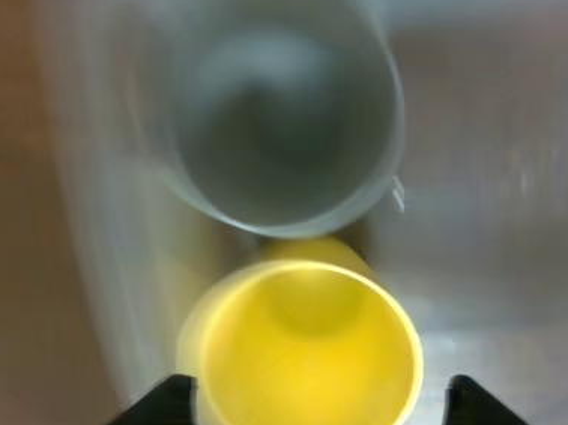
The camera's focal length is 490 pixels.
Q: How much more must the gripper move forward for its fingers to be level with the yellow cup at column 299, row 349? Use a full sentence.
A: The along-axis distance from the fingertips to the yellow cup at column 299, row 349 works out to 0.123 metres.
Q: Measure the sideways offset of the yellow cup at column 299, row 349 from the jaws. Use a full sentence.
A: The TCP must translate sideways to align with the yellow cup at column 299, row 349, by 0.005 metres left.
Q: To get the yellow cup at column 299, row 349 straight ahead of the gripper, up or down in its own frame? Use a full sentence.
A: To aim directly at the yellow cup at column 299, row 349, the end effector must shift, in its own frame, down.
